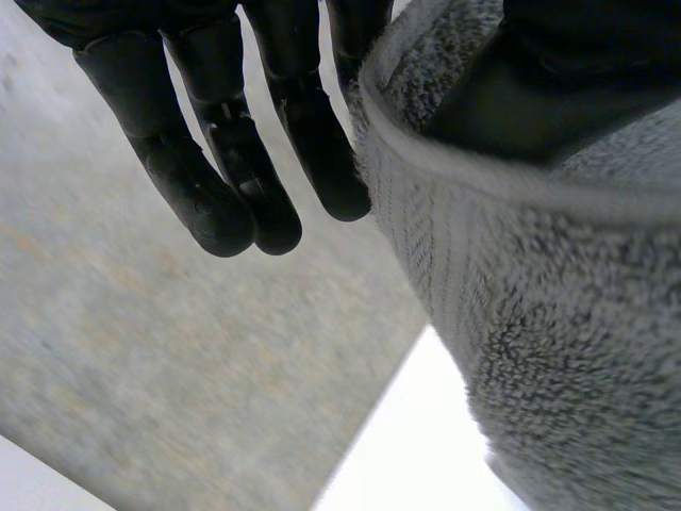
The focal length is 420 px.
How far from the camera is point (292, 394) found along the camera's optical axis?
2.180 ft

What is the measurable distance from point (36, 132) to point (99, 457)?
0.50 metres

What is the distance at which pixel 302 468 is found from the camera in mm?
652

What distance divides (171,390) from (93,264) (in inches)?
8.90

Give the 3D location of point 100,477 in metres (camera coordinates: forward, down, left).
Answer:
(0.594, 0.314, 0.346)

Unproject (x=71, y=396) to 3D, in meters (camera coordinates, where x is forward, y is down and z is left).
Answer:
(0.601, 0.200, 0.392)

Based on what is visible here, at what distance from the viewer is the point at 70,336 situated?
0.61m

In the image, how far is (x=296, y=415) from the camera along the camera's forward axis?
2.170 feet

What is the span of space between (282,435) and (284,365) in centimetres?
10.8

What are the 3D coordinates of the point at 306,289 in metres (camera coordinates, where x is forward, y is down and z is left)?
(0.694, 0.050, 0.057)

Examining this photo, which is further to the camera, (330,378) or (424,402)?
(330,378)

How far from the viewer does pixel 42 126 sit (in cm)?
64.5

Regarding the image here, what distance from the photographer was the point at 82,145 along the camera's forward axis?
65.3 cm

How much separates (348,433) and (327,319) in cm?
18.6

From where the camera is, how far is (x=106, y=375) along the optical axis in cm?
61.4

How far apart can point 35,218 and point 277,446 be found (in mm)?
507

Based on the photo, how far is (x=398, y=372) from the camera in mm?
700

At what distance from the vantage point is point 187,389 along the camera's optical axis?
0.63m

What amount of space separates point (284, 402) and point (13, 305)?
42.4 centimetres
